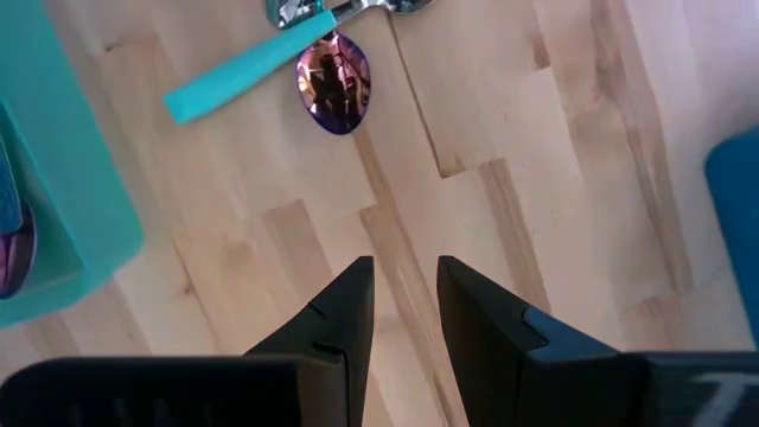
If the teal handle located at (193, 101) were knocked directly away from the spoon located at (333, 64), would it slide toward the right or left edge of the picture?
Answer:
Left.
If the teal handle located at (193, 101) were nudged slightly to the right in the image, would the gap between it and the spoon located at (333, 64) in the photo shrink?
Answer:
Yes.
